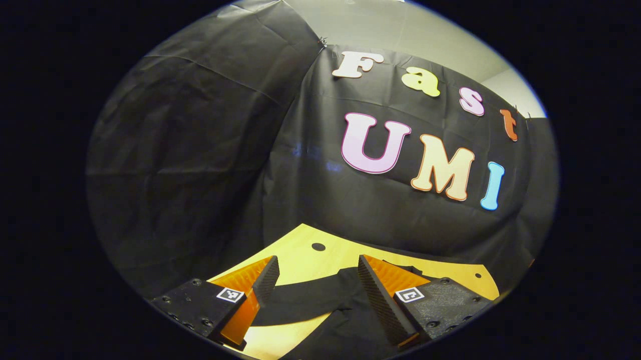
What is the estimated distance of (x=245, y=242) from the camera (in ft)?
2.606

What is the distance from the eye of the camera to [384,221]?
0.652 m

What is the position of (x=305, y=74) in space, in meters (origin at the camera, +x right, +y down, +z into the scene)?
(-0.092, -0.762, 0.769)

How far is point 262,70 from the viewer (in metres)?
0.473

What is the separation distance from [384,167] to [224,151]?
25.97 inches

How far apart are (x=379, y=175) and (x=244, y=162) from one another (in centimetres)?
59.9

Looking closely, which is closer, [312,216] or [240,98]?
[240,98]

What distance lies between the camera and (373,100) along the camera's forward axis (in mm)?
672

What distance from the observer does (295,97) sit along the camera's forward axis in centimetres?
80.5

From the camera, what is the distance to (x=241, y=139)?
0.559 metres

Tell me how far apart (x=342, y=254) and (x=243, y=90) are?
0.777m

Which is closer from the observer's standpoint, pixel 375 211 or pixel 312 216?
pixel 375 211

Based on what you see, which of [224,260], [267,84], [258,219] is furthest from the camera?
[258,219]

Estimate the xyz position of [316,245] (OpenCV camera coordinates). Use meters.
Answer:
(-0.014, 0.260, 0.528)

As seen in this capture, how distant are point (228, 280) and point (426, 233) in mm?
759

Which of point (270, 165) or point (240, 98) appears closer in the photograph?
point (240, 98)

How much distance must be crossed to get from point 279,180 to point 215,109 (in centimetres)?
54.2

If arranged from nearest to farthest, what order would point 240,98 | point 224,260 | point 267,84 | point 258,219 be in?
point 240,98
point 267,84
point 224,260
point 258,219

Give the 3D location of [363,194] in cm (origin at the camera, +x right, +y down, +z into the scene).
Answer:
(19.4, 6.2, 69.2)

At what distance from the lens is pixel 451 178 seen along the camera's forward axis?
546 millimetres

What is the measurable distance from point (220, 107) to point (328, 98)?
0.564 meters

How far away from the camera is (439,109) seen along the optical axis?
22.02 inches

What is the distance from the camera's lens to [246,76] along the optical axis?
0.424 metres
